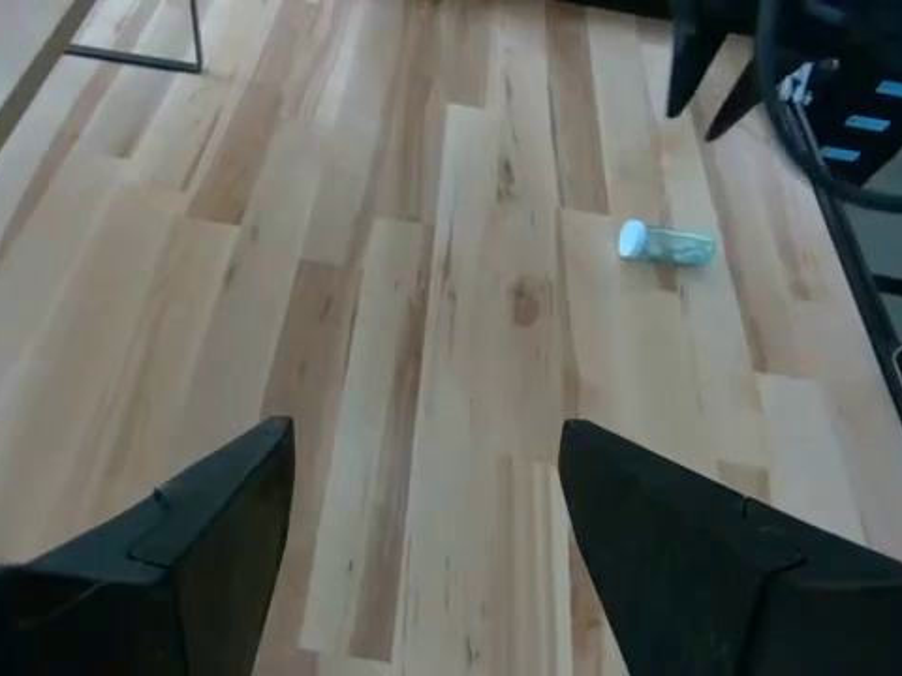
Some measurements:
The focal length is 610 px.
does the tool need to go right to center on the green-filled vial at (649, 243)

Yes.

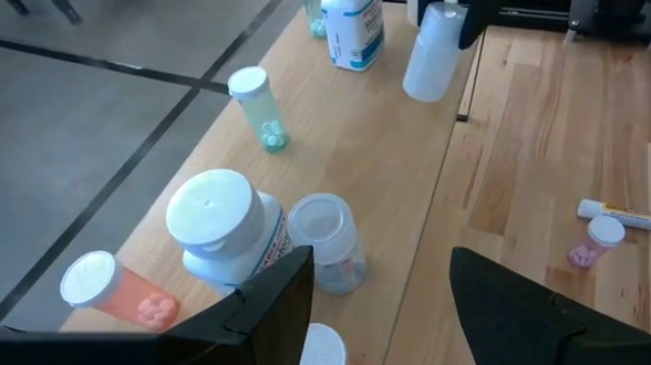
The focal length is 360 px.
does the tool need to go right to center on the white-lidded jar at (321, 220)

No.

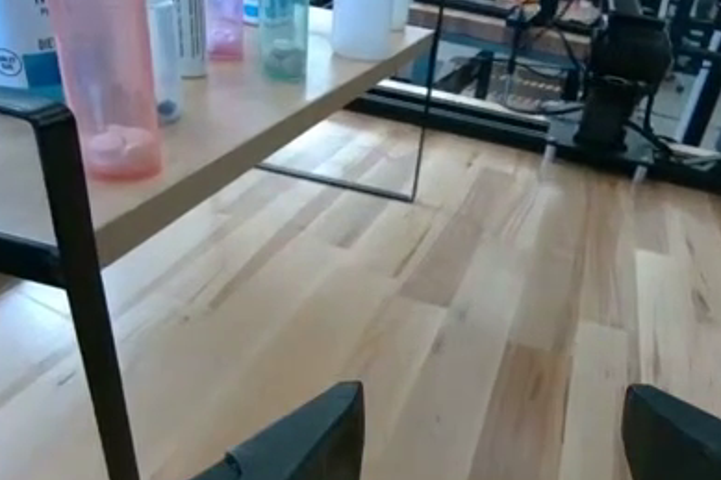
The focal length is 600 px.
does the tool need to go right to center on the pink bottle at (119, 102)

No.

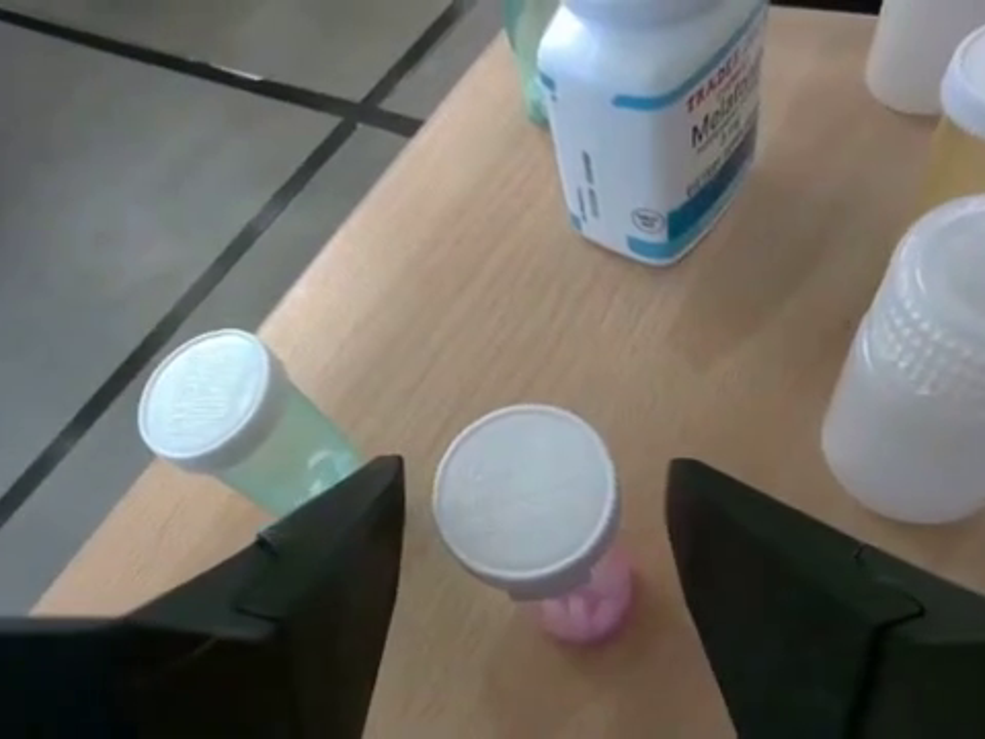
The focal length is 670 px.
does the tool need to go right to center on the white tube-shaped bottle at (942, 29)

Yes.

